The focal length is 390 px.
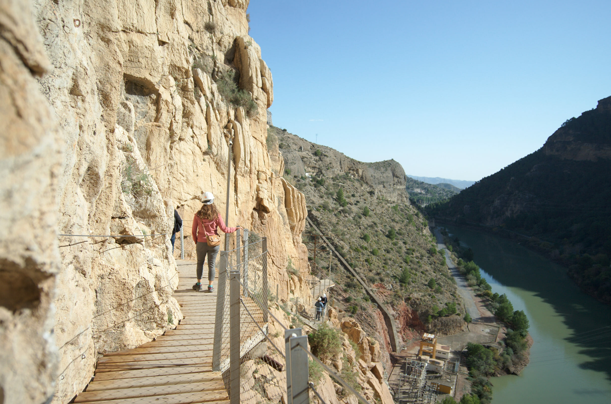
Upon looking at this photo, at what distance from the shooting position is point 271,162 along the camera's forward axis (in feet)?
65.1

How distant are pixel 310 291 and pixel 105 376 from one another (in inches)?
753

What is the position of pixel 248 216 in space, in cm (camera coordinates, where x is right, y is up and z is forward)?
(-237, -59, 1580)

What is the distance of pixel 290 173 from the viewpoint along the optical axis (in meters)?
47.9

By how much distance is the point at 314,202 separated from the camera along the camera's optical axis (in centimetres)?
4685

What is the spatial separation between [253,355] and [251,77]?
11941 mm

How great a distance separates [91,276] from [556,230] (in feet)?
275

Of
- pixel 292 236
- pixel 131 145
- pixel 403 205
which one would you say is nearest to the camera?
pixel 131 145

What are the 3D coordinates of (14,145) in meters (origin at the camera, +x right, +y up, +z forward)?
(-1.01, 0.19, 1.27)

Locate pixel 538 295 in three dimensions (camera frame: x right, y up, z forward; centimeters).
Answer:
(3095, -1251, 5474)

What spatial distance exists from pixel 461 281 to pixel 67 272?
5877cm

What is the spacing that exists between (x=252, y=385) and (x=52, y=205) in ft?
18.2

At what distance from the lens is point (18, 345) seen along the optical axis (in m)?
1.40

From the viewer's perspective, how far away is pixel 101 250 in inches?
188

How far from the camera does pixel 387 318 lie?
36.8m

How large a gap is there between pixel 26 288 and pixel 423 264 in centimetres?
5328

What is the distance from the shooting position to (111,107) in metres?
5.54

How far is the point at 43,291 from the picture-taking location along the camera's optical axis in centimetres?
148

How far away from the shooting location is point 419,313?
135 ft

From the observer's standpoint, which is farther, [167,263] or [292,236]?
[292,236]

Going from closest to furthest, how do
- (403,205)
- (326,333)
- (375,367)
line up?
(326,333) < (375,367) < (403,205)

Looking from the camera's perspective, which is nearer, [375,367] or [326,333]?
[326,333]

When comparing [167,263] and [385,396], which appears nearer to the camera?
[167,263]
